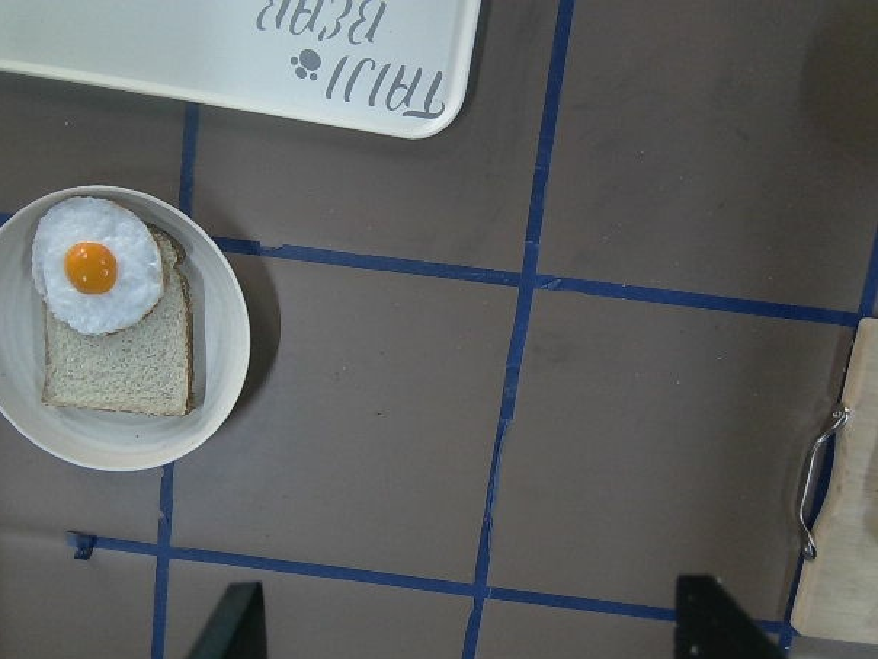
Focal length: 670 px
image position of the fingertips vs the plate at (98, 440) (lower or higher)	Lower
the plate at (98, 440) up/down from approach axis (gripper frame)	Down: 4.1 cm
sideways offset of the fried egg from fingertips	Left: 22.8 cm
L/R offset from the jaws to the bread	Left: 21.5 cm
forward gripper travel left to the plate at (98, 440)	33.8 cm
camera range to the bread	48.0 cm
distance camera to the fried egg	45.4 cm
